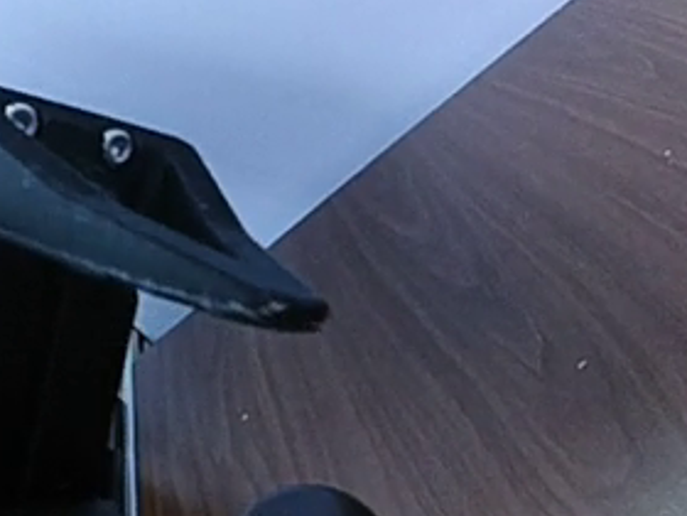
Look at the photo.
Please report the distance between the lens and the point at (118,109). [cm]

By my estimate, the point at (118,109) is 70 centimeters from the camera.

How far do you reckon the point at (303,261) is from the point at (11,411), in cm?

Measured point to point, the point at (303,261) and the point at (11,411) are 51 centimeters apart.

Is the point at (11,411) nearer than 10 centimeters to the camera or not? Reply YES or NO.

NO.

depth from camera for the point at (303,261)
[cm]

Measured from the camera, the point at (303,261) is 67 centimeters away.

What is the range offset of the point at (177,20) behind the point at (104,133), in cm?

Behind the point at (104,133), at a greater camera distance, sits the point at (177,20), by 53 centimeters.

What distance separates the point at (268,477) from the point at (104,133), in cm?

Measured point to point, the point at (268,477) and the point at (104,133) are 36 centimeters apart.

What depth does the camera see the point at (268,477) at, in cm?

From the viewpoint of this photo, the point at (268,477) is 48 centimeters away.

